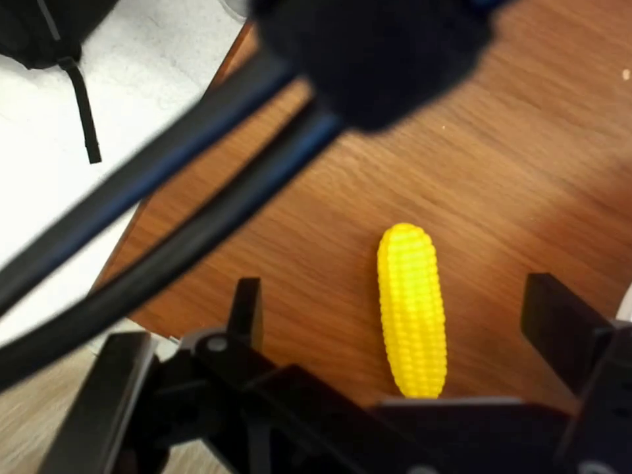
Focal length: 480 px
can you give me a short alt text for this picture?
a robot gripper hovers over a yellow ear of corn on a brown wooden surface.
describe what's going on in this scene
a black gripper is open above a wooden surface, with a bright yellow corn cob sitting between its jaws. thick black cables cut across the view, blurry and close to the camera. off to the left there's a pale floor with something black and a dangling strap.
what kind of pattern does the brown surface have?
it has a streaky wood grain pattern.
Is the corn at (413, 309) nearer to the camera than the surface at (24, 35), or the other way round?
The nearer one is the corn at (413, 309).
